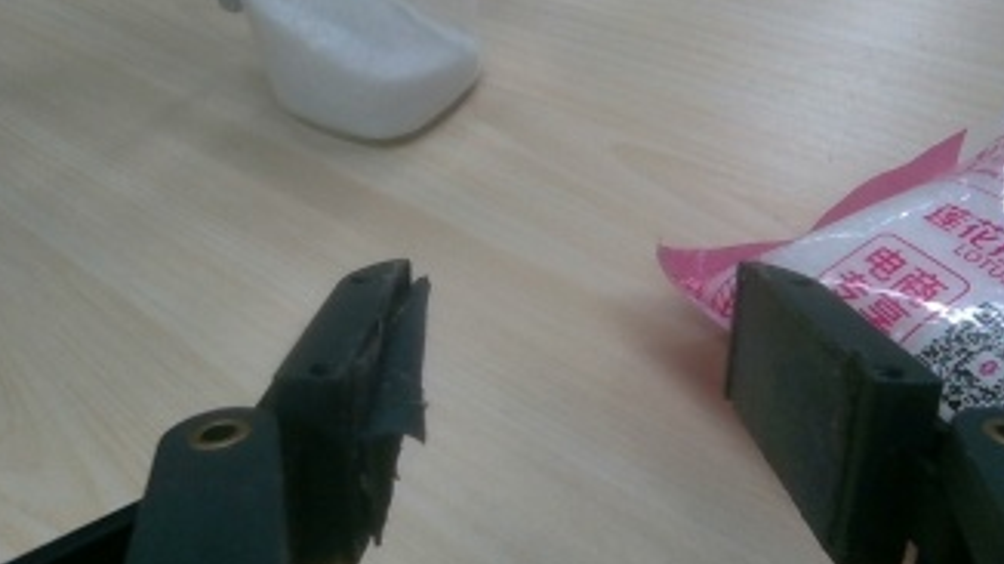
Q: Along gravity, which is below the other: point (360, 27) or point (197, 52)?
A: point (197, 52)
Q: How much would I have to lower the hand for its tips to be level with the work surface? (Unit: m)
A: 0.070 meters
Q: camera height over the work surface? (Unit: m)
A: 0.158 meters
